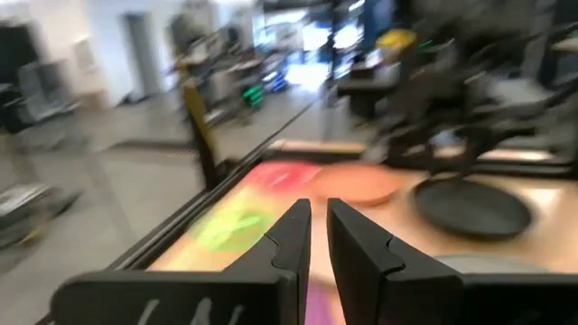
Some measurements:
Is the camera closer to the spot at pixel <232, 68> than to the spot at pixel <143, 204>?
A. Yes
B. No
B
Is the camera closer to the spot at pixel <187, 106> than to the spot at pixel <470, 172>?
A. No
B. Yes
A
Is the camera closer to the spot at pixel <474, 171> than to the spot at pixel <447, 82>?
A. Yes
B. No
B
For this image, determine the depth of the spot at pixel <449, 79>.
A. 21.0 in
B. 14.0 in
B
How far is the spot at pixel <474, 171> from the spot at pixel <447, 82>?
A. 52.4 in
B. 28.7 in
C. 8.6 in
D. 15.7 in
D
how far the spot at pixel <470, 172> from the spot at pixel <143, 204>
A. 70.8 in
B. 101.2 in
B
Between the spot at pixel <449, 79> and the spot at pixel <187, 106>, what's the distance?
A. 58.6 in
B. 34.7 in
A
